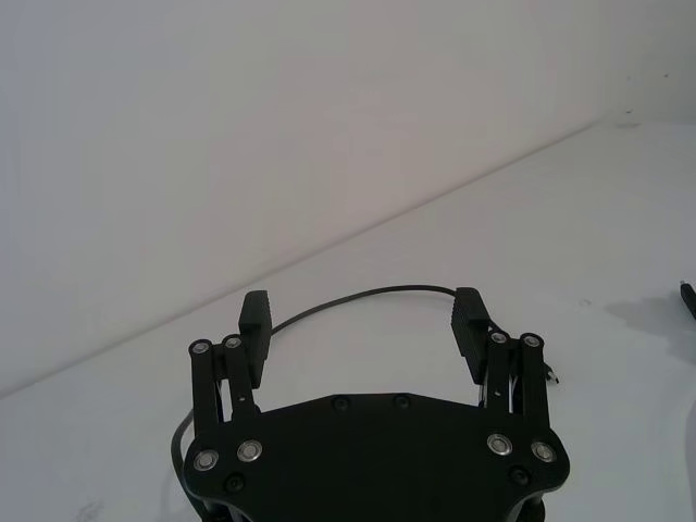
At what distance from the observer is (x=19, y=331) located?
369mm

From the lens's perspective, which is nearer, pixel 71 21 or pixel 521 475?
pixel 521 475

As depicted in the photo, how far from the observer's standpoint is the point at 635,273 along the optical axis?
374mm

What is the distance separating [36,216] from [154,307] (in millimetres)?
131

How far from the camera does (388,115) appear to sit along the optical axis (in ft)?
1.668

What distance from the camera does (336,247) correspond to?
523mm

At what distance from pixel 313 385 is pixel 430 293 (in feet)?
0.494

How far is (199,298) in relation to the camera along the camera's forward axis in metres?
0.452

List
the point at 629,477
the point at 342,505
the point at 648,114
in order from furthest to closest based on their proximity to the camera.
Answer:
the point at 648,114 > the point at 629,477 > the point at 342,505

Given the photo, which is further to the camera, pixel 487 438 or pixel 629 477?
pixel 629 477

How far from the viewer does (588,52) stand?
25.91 inches

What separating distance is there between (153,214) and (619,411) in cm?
40.0

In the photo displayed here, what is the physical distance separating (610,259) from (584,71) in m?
0.423

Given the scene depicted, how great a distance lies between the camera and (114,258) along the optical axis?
1.289 ft

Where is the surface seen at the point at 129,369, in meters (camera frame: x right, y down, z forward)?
(-0.207, 0.101, 0.405)

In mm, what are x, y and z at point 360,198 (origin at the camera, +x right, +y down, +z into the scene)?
(17, -79, 525)

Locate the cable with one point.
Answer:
[359,295]

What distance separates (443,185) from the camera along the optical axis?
23.44 inches
